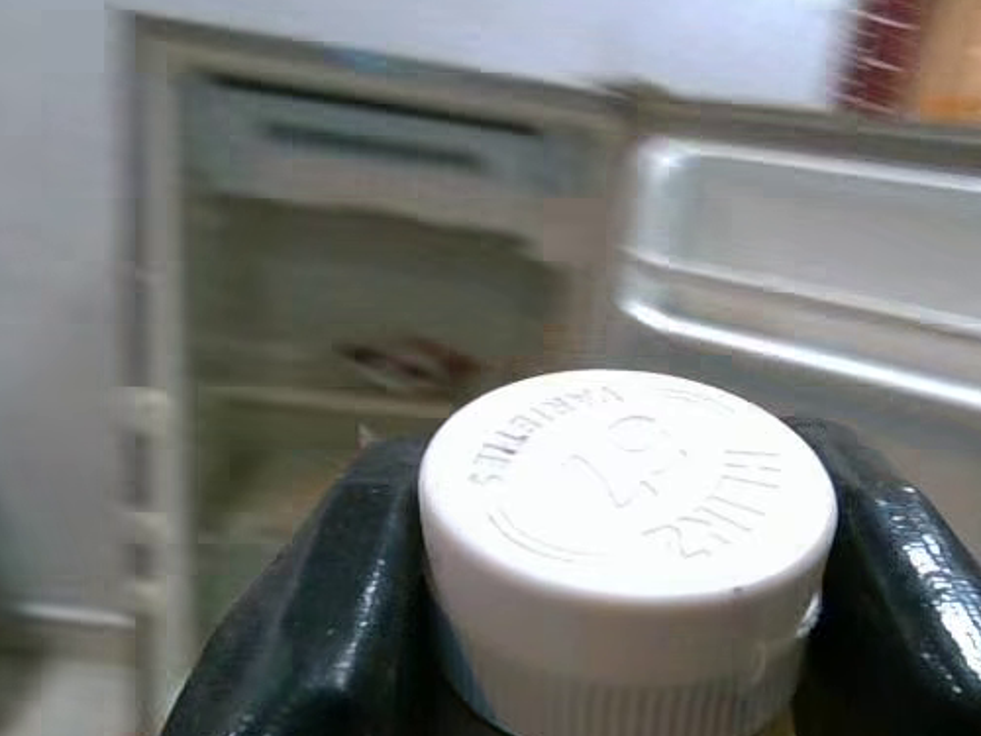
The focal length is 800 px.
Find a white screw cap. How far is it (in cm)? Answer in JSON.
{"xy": [628, 526], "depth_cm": 6.5}
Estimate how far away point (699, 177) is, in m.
0.603
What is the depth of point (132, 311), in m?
0.713
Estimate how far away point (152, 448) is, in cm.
74.9
